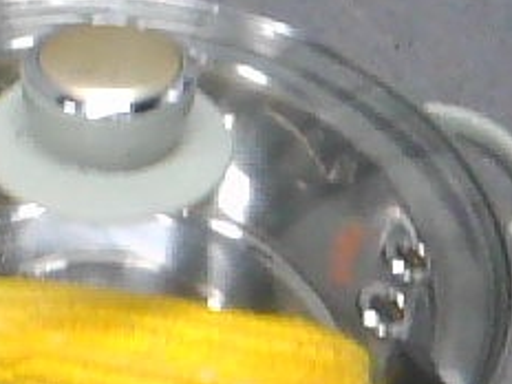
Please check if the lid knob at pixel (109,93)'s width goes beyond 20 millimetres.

Yes.

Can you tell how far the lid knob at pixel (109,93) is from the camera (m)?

0.272 metres.

